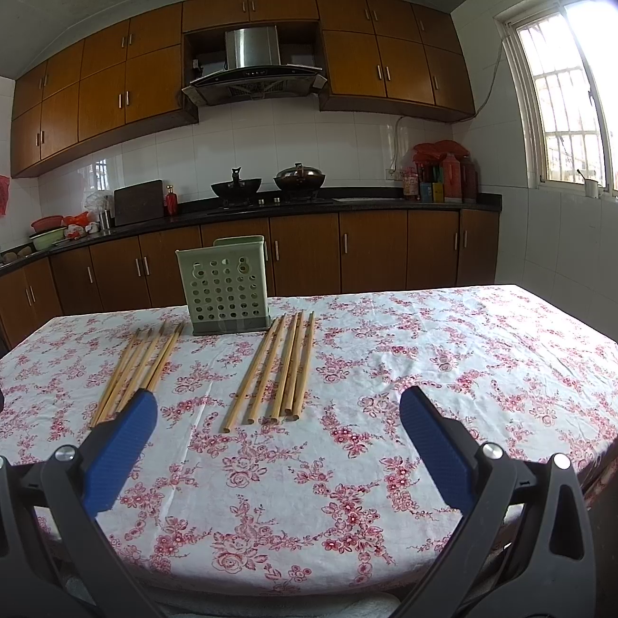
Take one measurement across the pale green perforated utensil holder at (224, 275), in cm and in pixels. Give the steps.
Real size ≈ 12.6 cm
Edge pixels: (184, 289), (265, 282)
Size in the image = √((265 - 184)² + (289 - 282)²) = 81 px
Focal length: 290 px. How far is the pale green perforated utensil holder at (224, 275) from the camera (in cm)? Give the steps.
Distance = focal length × real size / size in the image = 290 × 12.6 / 81 = 45.1 cm
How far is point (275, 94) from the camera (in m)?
1.619
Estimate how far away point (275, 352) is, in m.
0.390
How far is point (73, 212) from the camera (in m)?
1.926
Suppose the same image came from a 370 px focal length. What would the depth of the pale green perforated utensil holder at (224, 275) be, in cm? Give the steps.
Distance = focal length × real size / size in the image = 370 × 12.6 / 81 = 57.6 cm
